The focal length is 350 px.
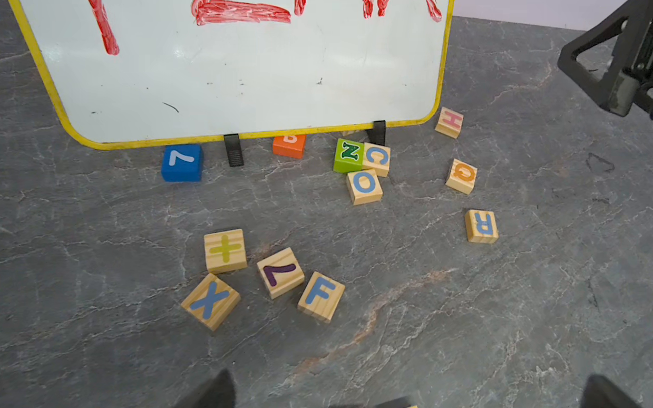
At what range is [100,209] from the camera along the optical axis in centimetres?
34.6

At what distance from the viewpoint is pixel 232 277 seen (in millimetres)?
324

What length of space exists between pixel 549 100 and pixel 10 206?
2.051ft

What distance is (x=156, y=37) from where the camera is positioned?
320 mm

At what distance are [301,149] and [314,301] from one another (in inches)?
5.93

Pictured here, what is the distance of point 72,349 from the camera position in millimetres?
292

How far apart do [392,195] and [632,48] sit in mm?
245

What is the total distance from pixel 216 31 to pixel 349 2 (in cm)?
11.8

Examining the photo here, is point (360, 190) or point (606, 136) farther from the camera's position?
point (606, 136)

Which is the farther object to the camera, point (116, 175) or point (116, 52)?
point (116, 175)

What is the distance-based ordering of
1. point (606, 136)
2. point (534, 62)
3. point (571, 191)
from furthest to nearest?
point (534, 62) > point (606, 136) > point (571, 191)

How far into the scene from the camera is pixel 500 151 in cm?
42.6

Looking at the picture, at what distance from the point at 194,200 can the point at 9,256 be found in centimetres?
12.8

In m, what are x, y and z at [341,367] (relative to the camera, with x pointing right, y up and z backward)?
(0.015, -0.125, -0.294)

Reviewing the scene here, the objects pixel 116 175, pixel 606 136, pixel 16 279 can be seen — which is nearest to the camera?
pixel 16 279

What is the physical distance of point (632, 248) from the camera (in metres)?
0.371

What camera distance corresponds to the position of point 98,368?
0.287 m

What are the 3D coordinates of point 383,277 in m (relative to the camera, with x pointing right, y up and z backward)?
(0.056, -0.065, -0.334)

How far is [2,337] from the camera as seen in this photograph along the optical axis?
29.4 cm

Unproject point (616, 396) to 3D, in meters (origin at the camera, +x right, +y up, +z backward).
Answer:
(0.067, -0.042, -0.071)

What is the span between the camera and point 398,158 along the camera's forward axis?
0.404 metres

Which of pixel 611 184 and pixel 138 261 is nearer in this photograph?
pixel 138 261

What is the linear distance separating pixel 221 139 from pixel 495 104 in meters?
0.362
